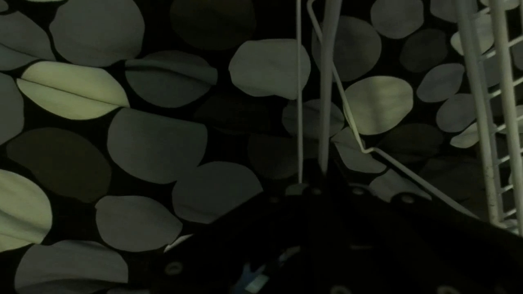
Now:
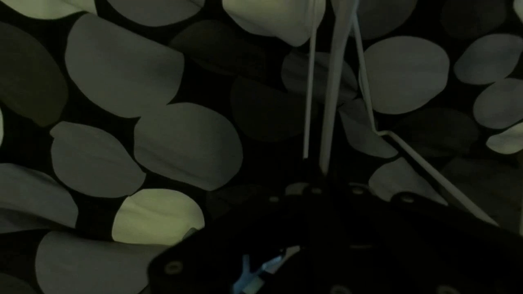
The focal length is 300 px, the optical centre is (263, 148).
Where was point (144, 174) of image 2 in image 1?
[181, 224]
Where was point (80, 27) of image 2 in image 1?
[118, 119]
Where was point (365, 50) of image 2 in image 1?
[345, 89]
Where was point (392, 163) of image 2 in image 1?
[382, 175]
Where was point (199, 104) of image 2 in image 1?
[223, 161]
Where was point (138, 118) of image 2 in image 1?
[175, 182]
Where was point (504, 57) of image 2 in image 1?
[452, 80]
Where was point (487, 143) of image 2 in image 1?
[450, 143]
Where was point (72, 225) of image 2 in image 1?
[125, 280]
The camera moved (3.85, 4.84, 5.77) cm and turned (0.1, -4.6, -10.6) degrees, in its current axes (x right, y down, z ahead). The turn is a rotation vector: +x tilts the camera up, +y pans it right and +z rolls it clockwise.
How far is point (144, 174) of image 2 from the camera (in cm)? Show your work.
Match in image 1: (181, 224)
Lens distortion: small
Without the rotation = (181, 224) rotated by (-0.1, 4.6, 10.6) degrees = (194, 209)
Disparity in x = 194 - 144 = 50 px
Pixels from centre = 194 - 263 = -69 px
Depth = (focal length * move right - pixels from centre * move ahead) / disparity = (300 * 3.85 - (-69) * 5.77) / 50 = (1155 - (-398.13)) / 50 = 1553.13 / 50 = 31.1 cm
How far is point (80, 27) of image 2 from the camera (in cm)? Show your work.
Match in image 1: (118, 119)
Lens distortion: small
Without the rotation = (118, 119) rotated by (-0.1, 4.6, 10.6) degrees = (154, 97)
Disparity in x = 154 - 80 = 74 px
Pixels from centre = 154 - 263 = -109 px
Depth = (focal length * move right - pixels from centre * move ahead) / disparity = (300 * 3.85 - (-109) * 5.77) / 74 = (1155 - (-628.93)) / 74 = 1783.93 / 74 = 24.1 cm
